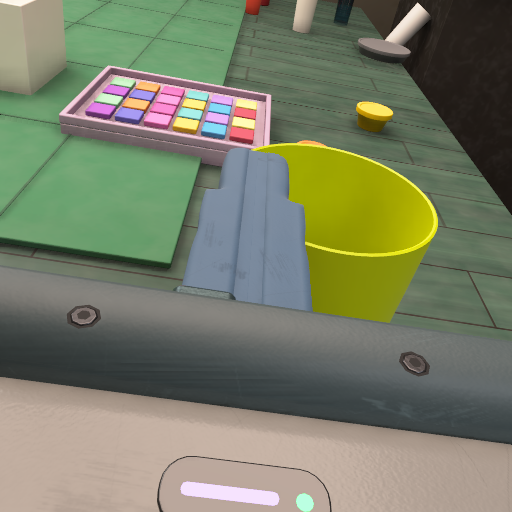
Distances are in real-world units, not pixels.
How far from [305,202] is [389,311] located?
93 millimetres

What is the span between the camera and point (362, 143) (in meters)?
0.798

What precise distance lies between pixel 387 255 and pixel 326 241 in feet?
0.365

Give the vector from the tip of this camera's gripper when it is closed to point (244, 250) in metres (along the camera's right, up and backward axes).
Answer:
(-0.002, -0.025, 0.050)

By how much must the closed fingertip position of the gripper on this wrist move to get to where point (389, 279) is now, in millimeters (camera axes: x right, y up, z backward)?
(59, -37, -49)

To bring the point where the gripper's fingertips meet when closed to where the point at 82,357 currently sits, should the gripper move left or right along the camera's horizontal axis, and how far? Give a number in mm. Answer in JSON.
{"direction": "left", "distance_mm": 23}

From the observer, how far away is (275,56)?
3.733 feet

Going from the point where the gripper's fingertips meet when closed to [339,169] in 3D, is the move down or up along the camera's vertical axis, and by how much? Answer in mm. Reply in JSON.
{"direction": "up", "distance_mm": 24}

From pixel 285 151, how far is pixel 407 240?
8.3 centimetres

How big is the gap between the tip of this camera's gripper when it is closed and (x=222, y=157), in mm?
490

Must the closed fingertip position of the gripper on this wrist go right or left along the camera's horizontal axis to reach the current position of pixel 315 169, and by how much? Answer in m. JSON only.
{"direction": "right", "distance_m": 0.036}

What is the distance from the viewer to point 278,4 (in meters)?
1.688

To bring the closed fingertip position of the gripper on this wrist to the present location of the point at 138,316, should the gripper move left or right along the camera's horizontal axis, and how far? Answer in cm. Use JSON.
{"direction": "left", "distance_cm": 1.7}

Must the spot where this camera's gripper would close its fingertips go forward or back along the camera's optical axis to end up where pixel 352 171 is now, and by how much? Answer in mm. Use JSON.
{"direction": "forward", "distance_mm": 118}

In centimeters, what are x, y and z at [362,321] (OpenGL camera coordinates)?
(1.8, -1.1, -8.0)

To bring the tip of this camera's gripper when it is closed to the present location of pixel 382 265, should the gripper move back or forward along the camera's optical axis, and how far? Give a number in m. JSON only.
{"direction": "forward", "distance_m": 0.040}

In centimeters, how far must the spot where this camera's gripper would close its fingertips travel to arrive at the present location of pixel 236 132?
52.7

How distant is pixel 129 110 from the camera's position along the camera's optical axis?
0.667 metres

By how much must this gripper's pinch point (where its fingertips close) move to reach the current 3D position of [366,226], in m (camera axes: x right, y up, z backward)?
(0.067, -0.009, -0.127)

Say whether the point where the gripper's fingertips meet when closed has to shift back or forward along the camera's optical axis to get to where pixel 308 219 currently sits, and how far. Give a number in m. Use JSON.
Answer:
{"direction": "forward", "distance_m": 0.142}
